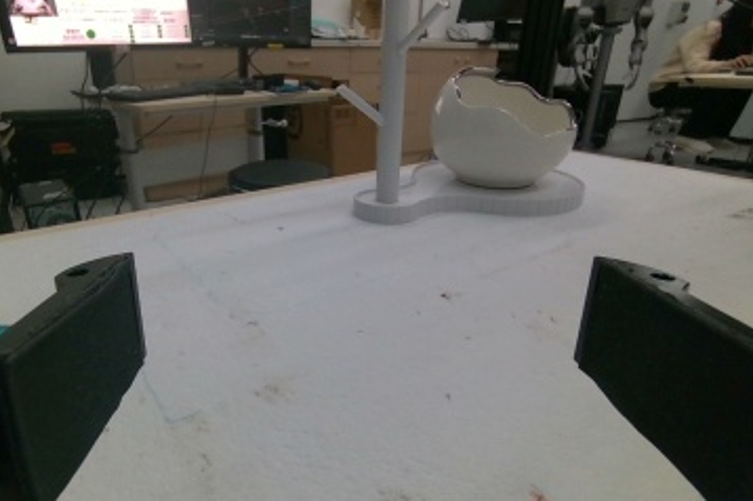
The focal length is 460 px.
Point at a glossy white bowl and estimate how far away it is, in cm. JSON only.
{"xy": [503, 129], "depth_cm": 39.7}
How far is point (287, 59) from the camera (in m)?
2.42
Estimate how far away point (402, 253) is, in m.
0.33
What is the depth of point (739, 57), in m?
2.37
